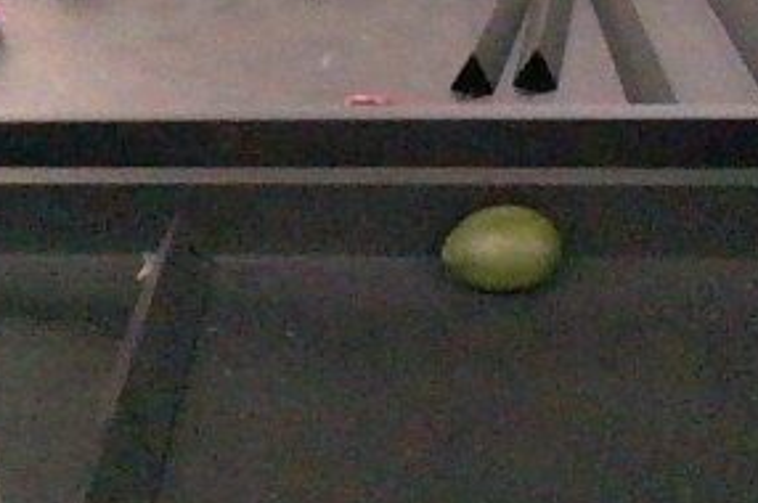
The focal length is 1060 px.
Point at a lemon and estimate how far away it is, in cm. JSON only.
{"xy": [507, 250], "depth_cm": 81.0}
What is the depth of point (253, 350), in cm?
78.1
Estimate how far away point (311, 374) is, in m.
0.76
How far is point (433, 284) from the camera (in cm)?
84.4
